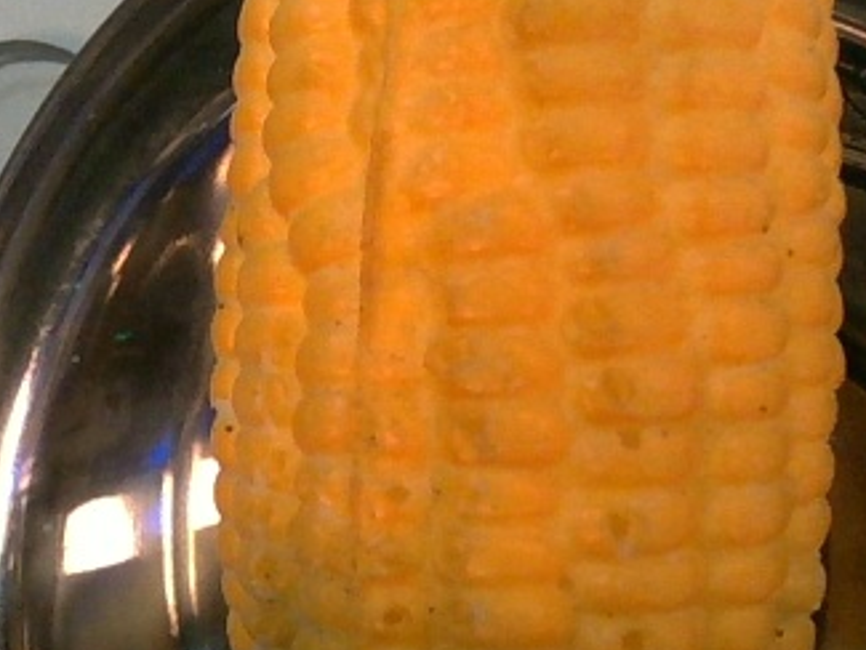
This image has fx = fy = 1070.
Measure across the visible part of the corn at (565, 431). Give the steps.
Physical span ≈ 4.1 cm
Endpoints: (219, 431), (830, 431)
Apparent span = 830 − 219 = 611 px
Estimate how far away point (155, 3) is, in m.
0.163
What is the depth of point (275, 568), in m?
0.071
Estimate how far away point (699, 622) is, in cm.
6.7
